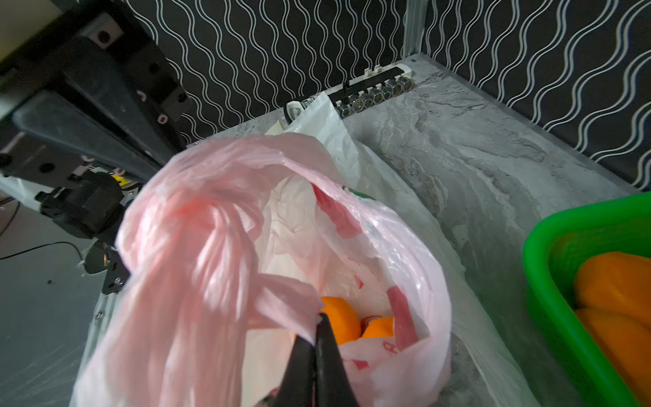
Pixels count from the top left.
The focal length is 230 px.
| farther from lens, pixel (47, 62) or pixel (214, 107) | Pixel (214, 107) |
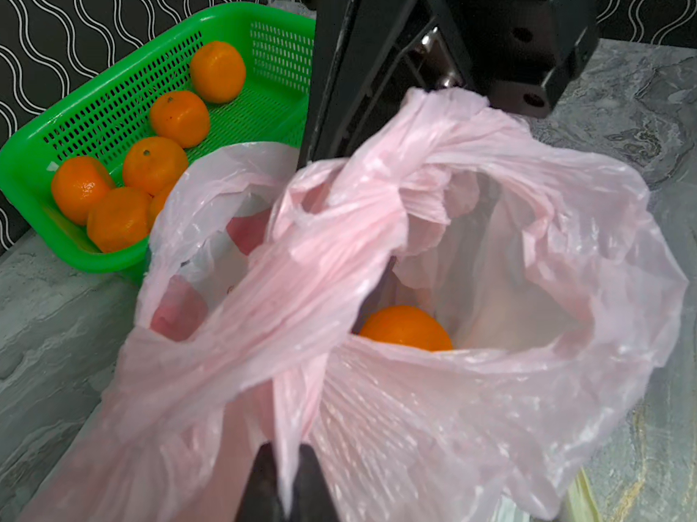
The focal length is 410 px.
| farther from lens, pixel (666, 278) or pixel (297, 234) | Pixel (666, 278) |
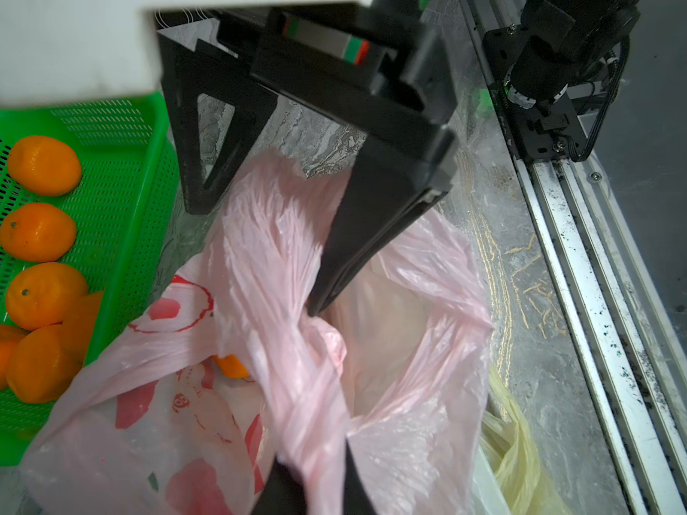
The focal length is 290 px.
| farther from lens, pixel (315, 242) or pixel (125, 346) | Pixel (125, 346) |
